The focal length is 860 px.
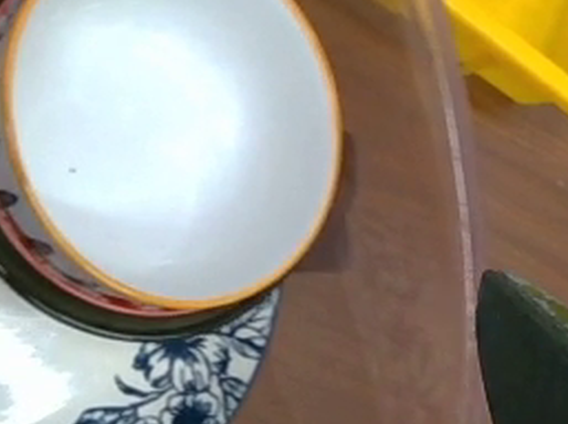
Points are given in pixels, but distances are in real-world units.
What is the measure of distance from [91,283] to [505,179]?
0.295 m

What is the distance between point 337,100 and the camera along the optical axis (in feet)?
0.906

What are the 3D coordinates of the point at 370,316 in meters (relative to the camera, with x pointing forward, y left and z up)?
(0.304, -0.030, -0.036)

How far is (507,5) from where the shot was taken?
0.467 metres

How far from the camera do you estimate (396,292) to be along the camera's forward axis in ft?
0.952

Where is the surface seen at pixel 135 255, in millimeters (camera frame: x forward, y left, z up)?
(253, 43, -12)

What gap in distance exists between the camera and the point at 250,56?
27.5cm

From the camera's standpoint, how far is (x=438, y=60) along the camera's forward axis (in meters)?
0.259

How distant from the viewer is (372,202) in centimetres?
29.9

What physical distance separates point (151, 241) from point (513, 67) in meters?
0.223

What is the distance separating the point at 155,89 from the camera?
0.264 meters

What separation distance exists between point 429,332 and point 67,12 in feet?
0.482

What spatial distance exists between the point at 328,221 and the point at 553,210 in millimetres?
207

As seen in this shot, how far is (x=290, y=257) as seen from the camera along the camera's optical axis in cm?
26.4

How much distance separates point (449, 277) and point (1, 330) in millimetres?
153

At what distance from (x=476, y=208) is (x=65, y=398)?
15.7 centimetres

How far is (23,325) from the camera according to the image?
0.303 m

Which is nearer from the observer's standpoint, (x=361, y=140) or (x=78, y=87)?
(x=78, y=87)

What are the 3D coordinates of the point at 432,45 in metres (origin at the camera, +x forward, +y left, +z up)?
(0.259, -0.045, 0.051)
